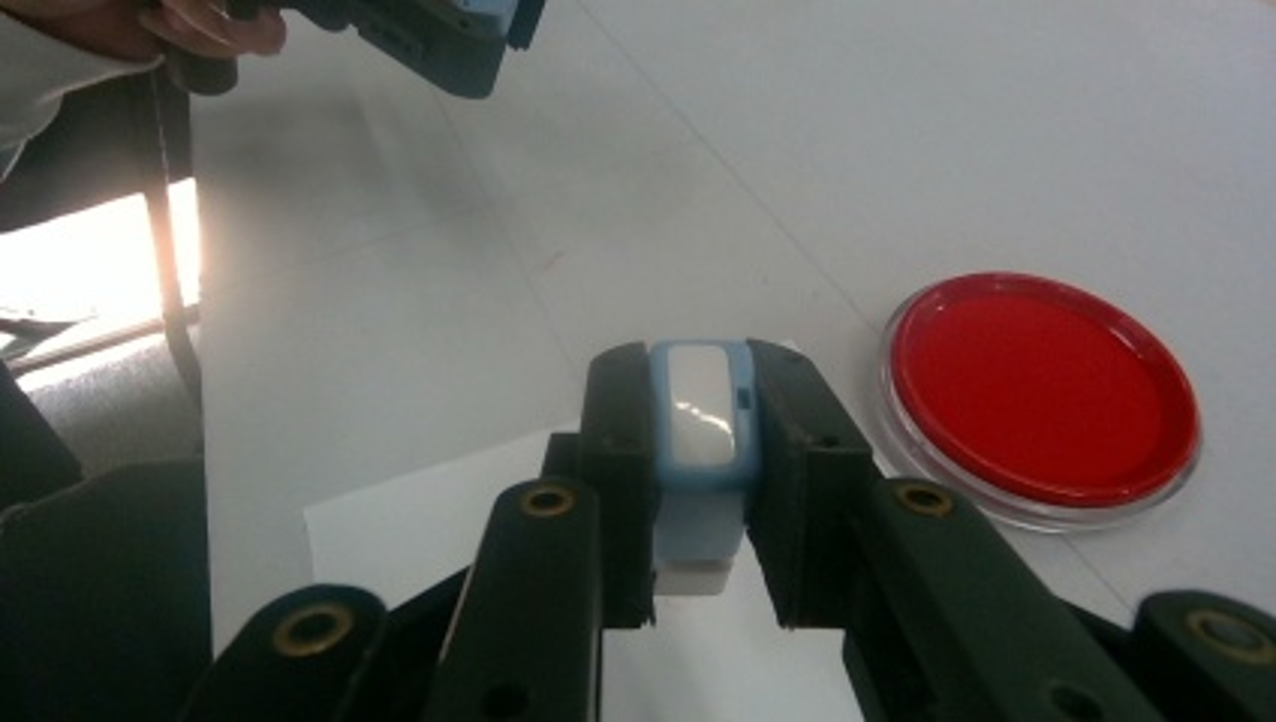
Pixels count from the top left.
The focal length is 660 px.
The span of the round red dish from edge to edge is 7.6 centimeters.
